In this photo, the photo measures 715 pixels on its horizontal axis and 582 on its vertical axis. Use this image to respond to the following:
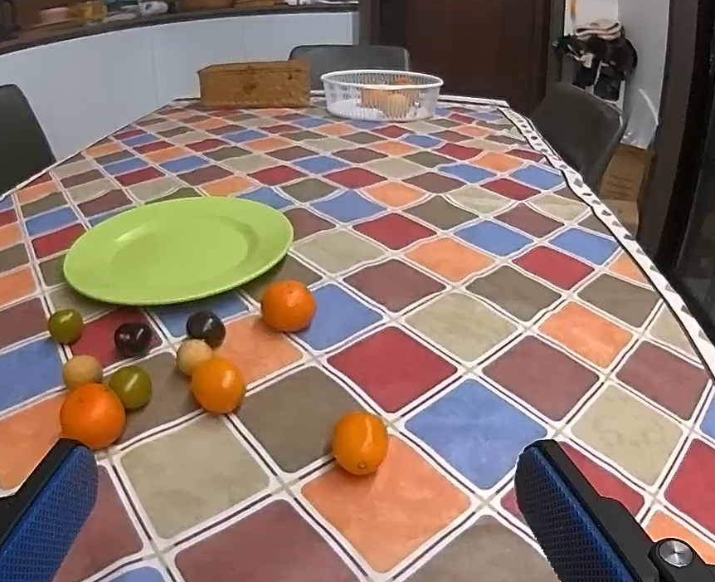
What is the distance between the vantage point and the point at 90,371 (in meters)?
0.299

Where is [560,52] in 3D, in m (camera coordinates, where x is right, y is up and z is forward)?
(0.992, 1.124, 2.127)

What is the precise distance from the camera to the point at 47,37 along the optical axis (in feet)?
4.161

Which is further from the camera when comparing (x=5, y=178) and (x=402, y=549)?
(x=5, y=178)

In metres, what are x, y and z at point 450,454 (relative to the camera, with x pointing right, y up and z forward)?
(0.054, -0.093, 0.279)

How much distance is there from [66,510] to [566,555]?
101 mm

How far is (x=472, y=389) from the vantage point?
0.327m

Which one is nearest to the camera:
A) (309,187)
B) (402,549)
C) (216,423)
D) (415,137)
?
(402,549)

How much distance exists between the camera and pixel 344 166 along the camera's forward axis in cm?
71.3

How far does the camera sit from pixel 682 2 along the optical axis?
1402 mm

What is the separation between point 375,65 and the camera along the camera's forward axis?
1.399 m

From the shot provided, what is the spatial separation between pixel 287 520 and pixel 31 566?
183 millimetres

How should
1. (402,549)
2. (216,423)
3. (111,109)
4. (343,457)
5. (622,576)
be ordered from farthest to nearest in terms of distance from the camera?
1. (111,109)
2. (216,423)
3. (343,457)
4. (402,549)
5. (622,576)

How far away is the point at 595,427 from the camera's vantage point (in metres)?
0.295

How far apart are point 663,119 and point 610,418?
1.887 metres

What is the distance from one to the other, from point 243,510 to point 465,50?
256.1 centimetres

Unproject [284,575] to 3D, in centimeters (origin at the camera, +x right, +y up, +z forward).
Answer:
(-3.1, -13.2, 21.0)

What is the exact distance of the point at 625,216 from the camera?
1.966 m

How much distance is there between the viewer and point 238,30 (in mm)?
1947

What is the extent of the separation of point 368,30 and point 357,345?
2.199 metres

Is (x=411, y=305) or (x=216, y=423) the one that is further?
(x=411, y=305)

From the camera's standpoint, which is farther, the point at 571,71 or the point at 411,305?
the point at 571,71

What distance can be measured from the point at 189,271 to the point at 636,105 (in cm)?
214.2
